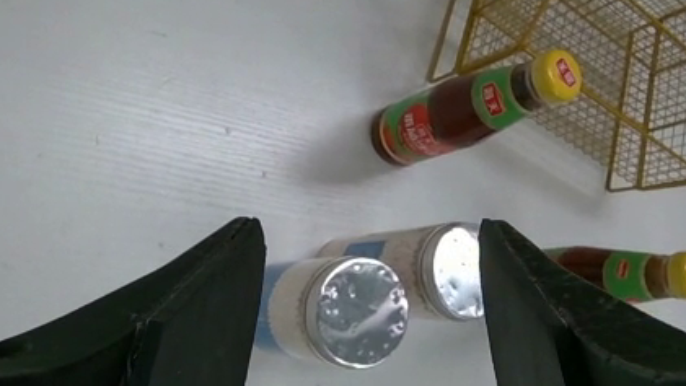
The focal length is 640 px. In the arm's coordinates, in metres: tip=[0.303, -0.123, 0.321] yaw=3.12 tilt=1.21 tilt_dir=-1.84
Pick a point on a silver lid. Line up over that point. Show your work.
Silver lid: pixel (356, 316)
Going straight down, the gripper lands at: (117, 290)
Error right in the picture ≈ 0.090 m
Error up in the picture ≈ -0.018 m
Picture right, in the arm's axes = (cos(yaw), sin(yaw)) = (cos(3.12), sin(3.12)) = (-1.000, 0.022)
Picture up, in the arm's axes = (-sin(yaw), cos(yaw)) = (-0.022, -1.000)
Move = error right * picture right + error up * picture up = 0.090 * (-1.000, 0.022) + (-0.018) * (-0.022, -1.000) = (-0.090, 0.020) m
Target = tip + move = (0.303, -0.123) + (-0.090, 0.020) = (0.213, -0.103) m
Length of the move = sqrt((-0.090)^2 + 0.020^2) = 0.092 m
Lined up before moving (within 0.02 m)? 0.092 >= 0.02, so no
